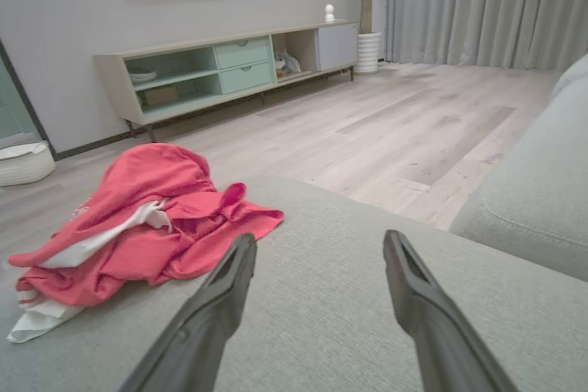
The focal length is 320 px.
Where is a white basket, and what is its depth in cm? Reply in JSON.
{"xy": [18, 162], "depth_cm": 151.7}
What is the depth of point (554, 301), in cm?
27.7
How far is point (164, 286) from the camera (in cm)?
33.0
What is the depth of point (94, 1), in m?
1.68
